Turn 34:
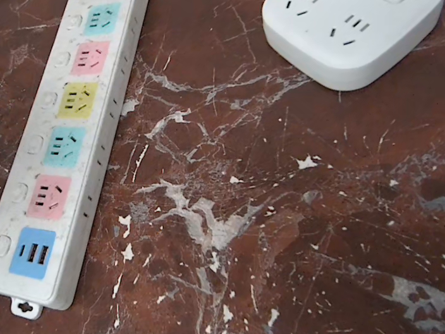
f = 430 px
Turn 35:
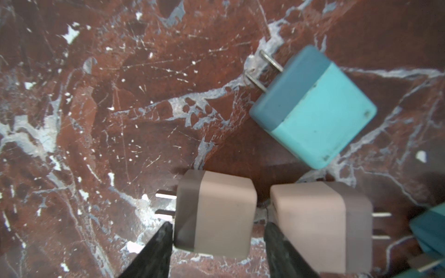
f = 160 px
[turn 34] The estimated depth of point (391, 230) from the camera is 30 cm.
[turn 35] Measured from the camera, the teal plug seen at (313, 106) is 8 cm away.
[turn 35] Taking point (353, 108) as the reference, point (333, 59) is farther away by 2 cm.
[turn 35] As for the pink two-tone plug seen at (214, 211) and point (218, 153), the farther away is point (218, 153).
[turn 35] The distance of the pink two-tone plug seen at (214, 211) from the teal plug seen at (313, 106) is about 7 cm.
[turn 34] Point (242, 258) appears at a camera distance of 31 cm.
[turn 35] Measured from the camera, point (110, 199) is 12 cm away.
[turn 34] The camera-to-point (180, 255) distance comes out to 32 cm.
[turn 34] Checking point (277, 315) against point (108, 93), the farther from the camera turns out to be point (108, 93).
